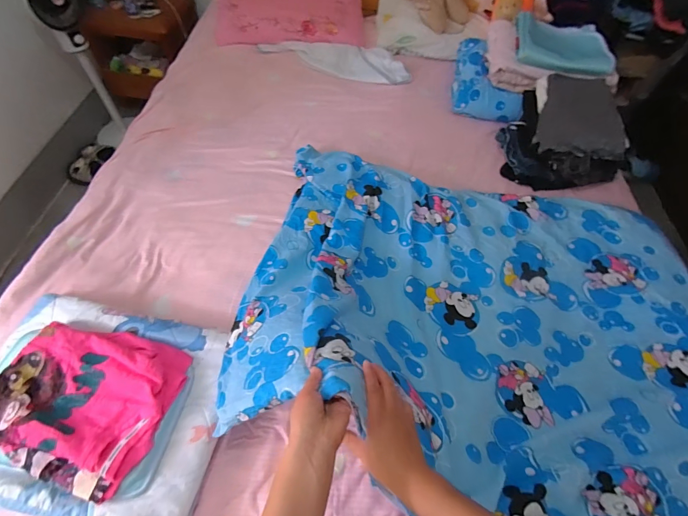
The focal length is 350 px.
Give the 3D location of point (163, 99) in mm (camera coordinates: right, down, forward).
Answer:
(-707, -622, 1341)

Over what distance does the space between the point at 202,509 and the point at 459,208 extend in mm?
926

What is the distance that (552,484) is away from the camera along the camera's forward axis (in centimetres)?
65.0

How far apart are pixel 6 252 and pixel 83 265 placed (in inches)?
43.48

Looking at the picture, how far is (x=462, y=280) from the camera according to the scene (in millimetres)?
919

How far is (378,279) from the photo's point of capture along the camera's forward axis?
0.904 meters

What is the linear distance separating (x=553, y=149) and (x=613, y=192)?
0.956ft

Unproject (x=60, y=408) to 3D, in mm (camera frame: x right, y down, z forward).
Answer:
(-524, 278, 659)

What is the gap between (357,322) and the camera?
2.372ft

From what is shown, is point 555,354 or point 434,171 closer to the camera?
point 555,354

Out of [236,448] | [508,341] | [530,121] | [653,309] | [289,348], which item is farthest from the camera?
[530,121]

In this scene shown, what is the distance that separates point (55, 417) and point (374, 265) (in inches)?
28.15

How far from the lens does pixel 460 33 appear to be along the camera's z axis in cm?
147.1

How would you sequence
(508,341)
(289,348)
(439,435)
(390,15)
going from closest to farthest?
(289,348)
(439,435)
(508,341)
(390,15)

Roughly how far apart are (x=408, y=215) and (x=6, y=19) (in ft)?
6.372

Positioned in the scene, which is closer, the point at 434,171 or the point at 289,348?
the point at 289,348

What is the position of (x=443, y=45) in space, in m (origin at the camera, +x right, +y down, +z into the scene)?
(0.443, -0.946, 1.506)

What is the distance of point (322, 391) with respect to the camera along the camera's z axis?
17.40 inches

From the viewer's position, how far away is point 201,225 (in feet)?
3.370

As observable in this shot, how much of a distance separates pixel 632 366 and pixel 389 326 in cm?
59.1

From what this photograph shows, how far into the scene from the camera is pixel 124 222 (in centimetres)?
101.7

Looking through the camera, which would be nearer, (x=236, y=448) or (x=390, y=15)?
(x=236, y=448)

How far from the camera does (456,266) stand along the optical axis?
0.935 m
